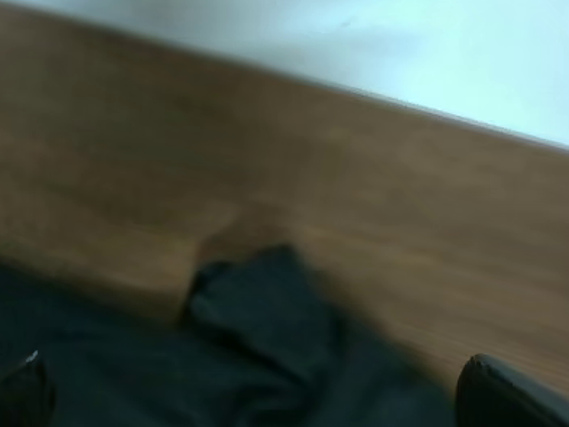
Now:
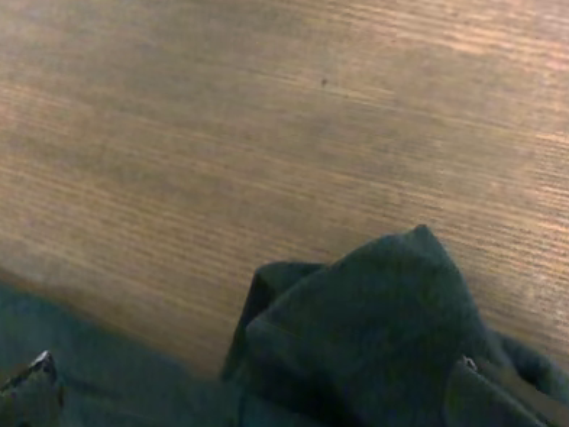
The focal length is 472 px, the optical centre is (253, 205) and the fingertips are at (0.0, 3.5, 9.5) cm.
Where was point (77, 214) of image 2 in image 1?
[79, 231]
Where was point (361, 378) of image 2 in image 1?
[256, 328]
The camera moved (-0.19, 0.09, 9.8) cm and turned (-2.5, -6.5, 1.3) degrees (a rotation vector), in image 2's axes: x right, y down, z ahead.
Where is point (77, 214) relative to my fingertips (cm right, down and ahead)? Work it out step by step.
Same point in image 1: (79, 231)
Lens distortion: small
With the camera's turn undone = (79, 231) rotated by (2.5, 6.5, -1.3) degrees = (138, 213)
Disparity in x = 138 - 77 = 61 px
Pixels from centre = 138 - 253 = -115 px
Depth = (focal length * move right - pixels from centre * move ahead) / disparity = (472 * (-0.19) - (-115) * 9.8) / 61 = (-89.68 - (-1127)) / 61 = 1037.32 / 61 = 17.0 cm
Right of the camera = (x - centre x) * depth / focal length = (77 - 253) * 17.0 / 472 = -6.3 cm
Down from the camera = (y - centre y) * depth / focal length = (214 - 205) * 17.0 / 472 = 0.3 cm
From the fingertips = (right, down, depth) - fingertips = (-6.3, 0.3, 17.0) - (0.0, 3.5, 9.5) = (-6.3, -3.2, 7.5) cm
Between the fingers? no
